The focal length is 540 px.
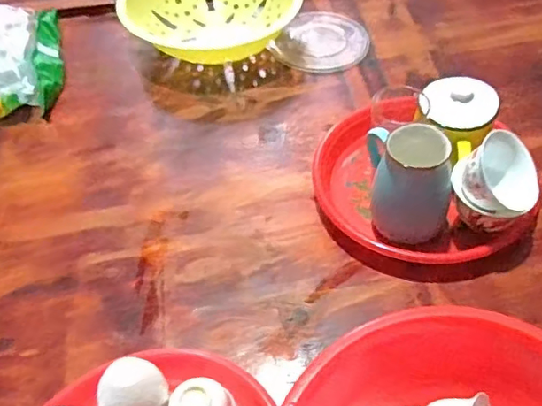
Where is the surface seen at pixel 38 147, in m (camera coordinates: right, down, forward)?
(-0.283, -0.064, 0.743)

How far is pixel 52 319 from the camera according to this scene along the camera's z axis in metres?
0.56

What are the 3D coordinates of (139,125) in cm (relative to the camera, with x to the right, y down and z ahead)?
(-16.3, -9.6, 75.2)

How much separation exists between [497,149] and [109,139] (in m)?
0.48

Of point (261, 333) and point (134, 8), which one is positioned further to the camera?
point (134, 8)

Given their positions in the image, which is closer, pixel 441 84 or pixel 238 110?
pixel 441 84

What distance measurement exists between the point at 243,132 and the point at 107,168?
0.17m

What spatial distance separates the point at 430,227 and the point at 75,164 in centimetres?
43.9

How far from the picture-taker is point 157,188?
674 millimetres

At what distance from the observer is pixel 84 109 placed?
780 millimetres

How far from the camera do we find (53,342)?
54.7 centimetres

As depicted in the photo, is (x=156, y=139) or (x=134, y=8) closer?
(x=156, y=139)

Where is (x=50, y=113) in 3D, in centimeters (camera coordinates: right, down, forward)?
(-28.0, -11.1, 77.9)

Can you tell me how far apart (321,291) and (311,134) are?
239mm

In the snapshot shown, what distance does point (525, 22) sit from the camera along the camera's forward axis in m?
0.82

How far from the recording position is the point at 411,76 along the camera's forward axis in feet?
2.46

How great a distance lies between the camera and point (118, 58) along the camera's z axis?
33.44 inches

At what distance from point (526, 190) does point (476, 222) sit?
6.3 centimetres

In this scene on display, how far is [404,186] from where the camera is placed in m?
0.54

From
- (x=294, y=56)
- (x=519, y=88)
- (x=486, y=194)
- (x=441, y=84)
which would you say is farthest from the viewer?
(x=294, y=56)

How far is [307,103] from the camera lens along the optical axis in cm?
75.0

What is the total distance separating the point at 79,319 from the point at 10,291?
0.09m

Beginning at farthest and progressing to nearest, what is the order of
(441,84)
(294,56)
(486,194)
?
(294,56)
(441,84)
(486,194)
